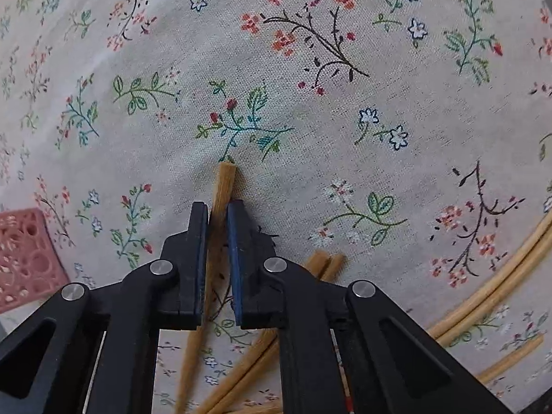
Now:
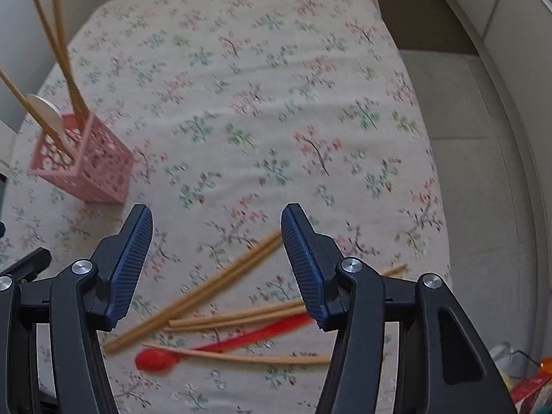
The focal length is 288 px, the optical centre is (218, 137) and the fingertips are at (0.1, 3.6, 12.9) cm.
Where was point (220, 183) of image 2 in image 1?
[155, 204]
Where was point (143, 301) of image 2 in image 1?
[177, 398]
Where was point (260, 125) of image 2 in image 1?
[166, 43]
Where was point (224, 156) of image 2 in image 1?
[137, 147]
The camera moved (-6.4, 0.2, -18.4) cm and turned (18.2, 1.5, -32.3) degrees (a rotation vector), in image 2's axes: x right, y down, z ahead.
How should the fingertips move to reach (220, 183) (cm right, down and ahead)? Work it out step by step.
Match in image 1: (155, 204)
Lens distortion: small
With the camera's turn undone = (155, 204) rotated by (-18.2, -1.5, 32.3) degrees = (84, 253)
Parallax in x = 84 - 220 = -136 px
Pixels from centre = 84 - 218 = -134 px
Depth = (focal length × move right - pixels from centre × move ahead) / parallax = (288 × (-6.4) - (-134) × (-18.4)) / (-136) = (-1843.2 - 2465.6) / (-136) = -4308.8 / (-136) = 31.7 cm
Right of the camera = (x - centre x) × depth / focal length = (220 - 218) × 31.7 / 288 = 0.2 cm
Down from the camera = (y - centre y) × depth / focal length = (183 - 137) × 31.7 / 288 = 5.1 cm
From the fingertips = (right, down, depth) - fingertips = (0.2, 5.1, 31.7) - (0.1, 3.6, 12.9) = (0.1, 1.5, 18.8) cm
Between the fingers? no
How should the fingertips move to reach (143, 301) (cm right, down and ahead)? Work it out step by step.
Match in image 1: (177, 398)
Lens distortion: too large to triangulate
Depth ≈ 26.5 cm
Right of the camera ≈ -8.0 cm
Down from the camera ≈ 17.6 cm
From the fingertips = (right, down, depth) - fingertips = (-8.0, 17.6, 26.5) - (0.1, 3.6, 12.9) = (-8.1, 14.0, 13.6) cm
Between the fingers? no
